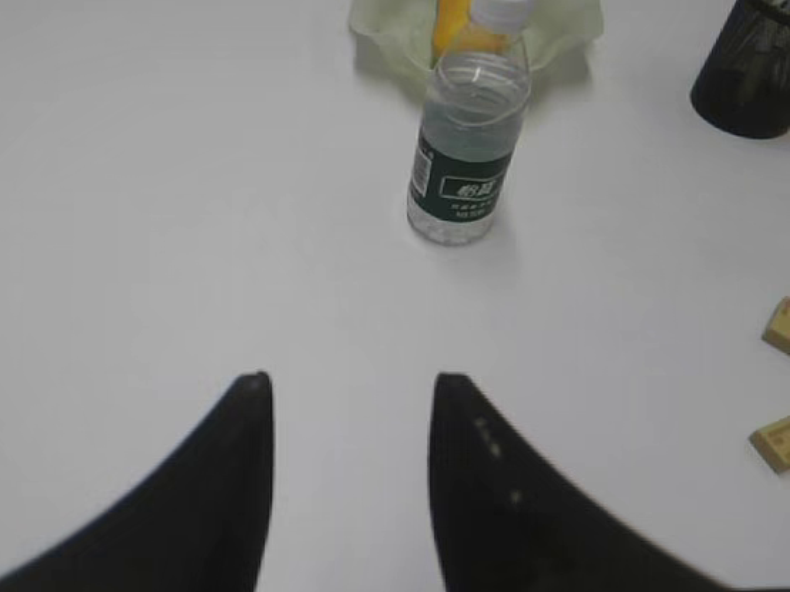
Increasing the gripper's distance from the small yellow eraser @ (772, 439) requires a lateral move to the left.
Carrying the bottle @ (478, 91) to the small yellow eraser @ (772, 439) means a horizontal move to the right in the frame.
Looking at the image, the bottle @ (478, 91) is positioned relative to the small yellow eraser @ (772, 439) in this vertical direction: up.
